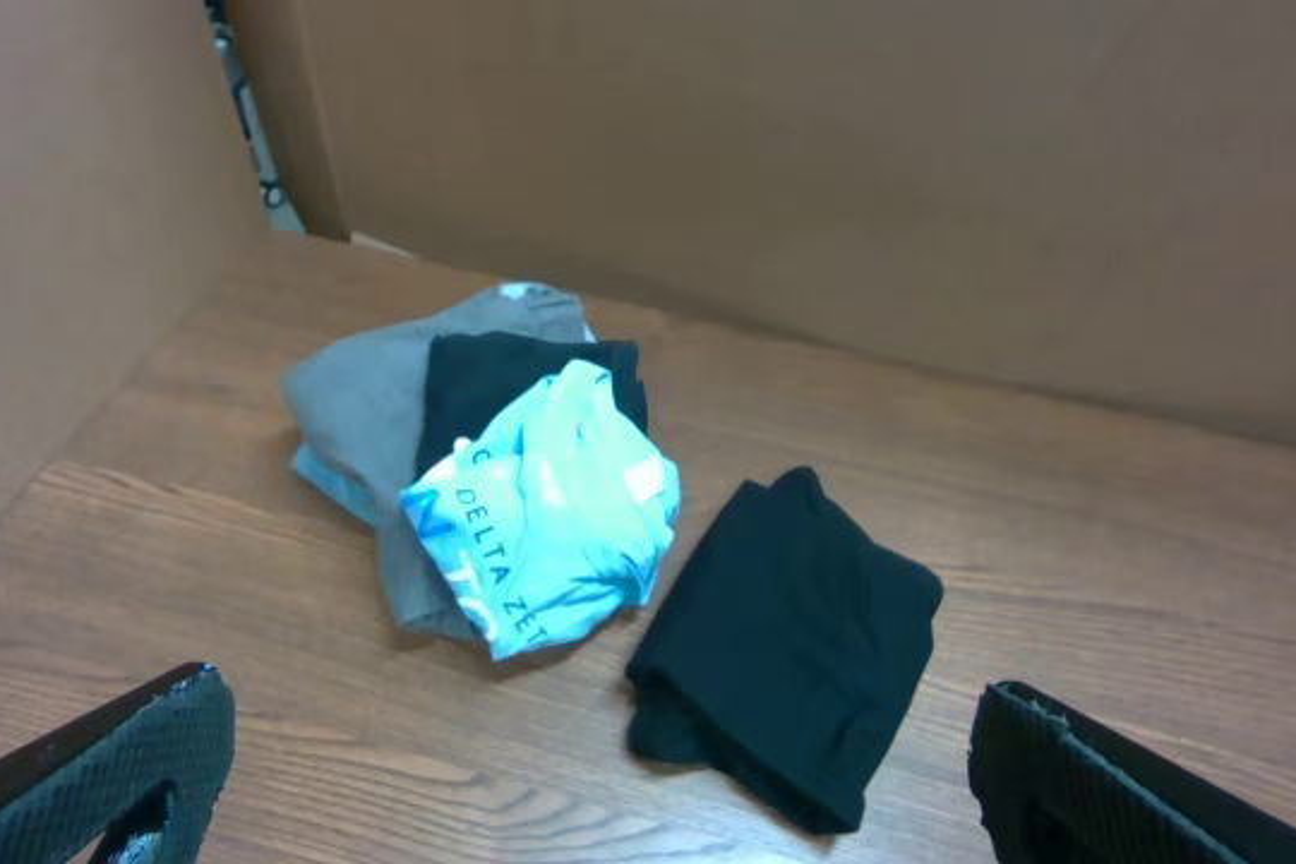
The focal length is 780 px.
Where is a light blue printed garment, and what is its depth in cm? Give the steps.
Location: (543, 512)
Edges: (451, 583), (656, 450)
Apparent size = sqrt((656 - 451)**2 + (583 - 450)**2) = 244 px
Real size ~ 18.8 cm
Distance = focal length * real size / apparent size = 780 * 18.8 / 244 = 60.1 cm
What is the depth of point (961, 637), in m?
0.65
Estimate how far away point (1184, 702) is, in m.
0.63
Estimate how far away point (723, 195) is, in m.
0.76
